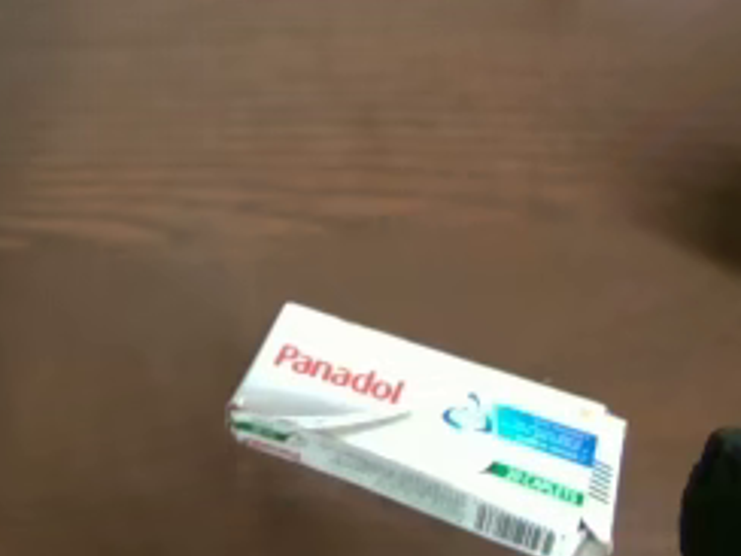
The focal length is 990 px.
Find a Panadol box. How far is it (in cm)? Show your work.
Position in the image: (429, 429)
Opposite edges: (253, 362), (614, 498)
Size in pixels = √((614 − 253)² + (498 − 362)²) = 386 px
Physical size ≈ 12.7 cm
Distance from the camera = focal length × physical size / size in pixels = 990 × 12.7 / 386 = 32.6 cm
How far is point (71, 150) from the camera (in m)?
0.481
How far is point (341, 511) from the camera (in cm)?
34.1
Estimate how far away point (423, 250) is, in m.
0.424
